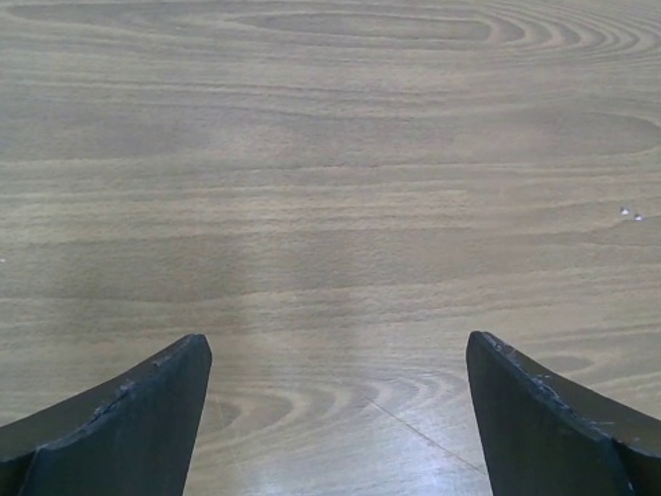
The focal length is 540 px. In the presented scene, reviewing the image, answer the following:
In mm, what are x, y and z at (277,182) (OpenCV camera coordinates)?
(-28, -34, 287)

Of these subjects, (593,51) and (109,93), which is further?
(593,51)

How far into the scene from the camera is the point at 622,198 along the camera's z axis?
331 millimetres

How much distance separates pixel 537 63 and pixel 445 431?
0.234m

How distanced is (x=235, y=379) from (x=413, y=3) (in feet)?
0.802

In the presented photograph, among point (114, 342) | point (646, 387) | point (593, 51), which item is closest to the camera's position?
point (114, 342)

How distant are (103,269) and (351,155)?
0.466ft

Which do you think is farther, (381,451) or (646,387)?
(646,387)

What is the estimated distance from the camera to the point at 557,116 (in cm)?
33.5

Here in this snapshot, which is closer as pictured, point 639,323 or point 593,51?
point 639,323

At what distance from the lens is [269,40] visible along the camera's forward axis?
0.305 meters

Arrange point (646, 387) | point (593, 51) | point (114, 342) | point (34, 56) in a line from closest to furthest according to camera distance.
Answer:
point (114, 342)
point (34, 56)
point (646, 387)
point (593, 51)

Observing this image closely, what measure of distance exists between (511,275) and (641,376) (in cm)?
10.0

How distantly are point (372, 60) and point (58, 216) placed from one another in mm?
190

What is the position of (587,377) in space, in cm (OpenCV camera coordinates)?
(14.8, 7.4, 29.7)

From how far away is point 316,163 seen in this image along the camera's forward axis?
294 millimetres

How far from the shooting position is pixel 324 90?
0.305 m

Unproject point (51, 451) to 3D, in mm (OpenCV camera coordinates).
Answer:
(-38, 27, 71)

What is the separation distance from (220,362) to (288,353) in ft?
0.111

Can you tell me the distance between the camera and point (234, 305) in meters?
0.267

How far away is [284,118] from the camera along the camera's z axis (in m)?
0.296

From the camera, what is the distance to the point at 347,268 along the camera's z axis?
0.283 metres

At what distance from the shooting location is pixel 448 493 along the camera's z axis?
266 millimetres
